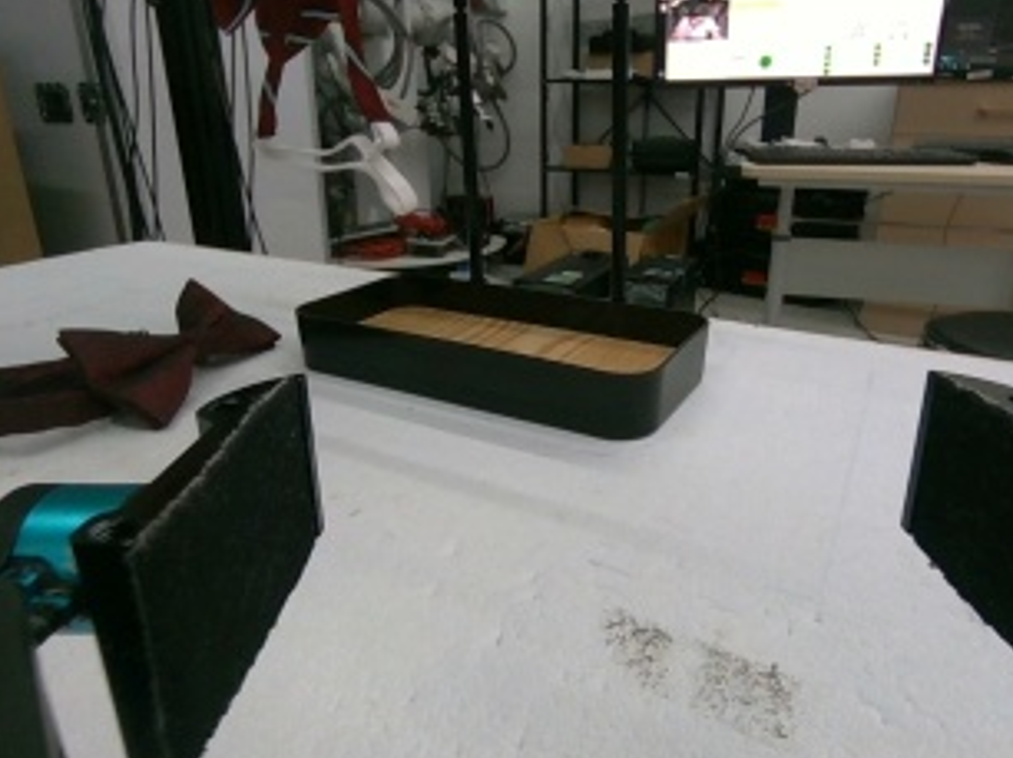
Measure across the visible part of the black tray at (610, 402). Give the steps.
Actual size ≈ 19.6 cm
Opposite edges: (300, 327), (697, 382)
Size in pixels = √((697 − 300)² + (382 − 327)²) = 401 px
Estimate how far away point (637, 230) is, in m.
2.664
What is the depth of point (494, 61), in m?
3.125
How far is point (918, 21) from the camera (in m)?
1.526
